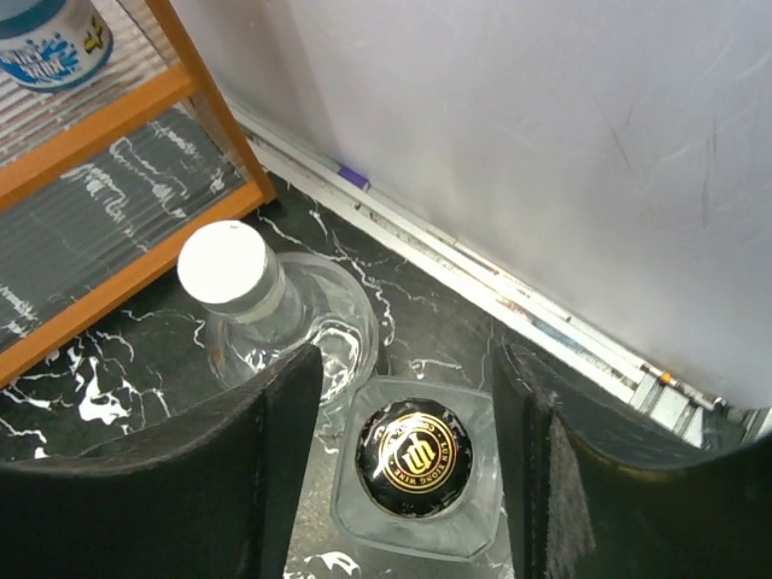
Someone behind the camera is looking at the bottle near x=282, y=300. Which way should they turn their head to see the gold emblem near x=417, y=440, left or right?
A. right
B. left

A

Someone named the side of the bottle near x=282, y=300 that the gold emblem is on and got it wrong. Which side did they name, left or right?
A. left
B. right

A

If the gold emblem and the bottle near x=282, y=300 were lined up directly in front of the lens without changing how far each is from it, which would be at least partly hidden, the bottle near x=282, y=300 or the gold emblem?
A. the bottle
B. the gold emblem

A

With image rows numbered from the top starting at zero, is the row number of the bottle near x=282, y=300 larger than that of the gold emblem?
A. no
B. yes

A

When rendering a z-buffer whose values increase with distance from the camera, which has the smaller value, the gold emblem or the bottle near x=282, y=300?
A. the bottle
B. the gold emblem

B

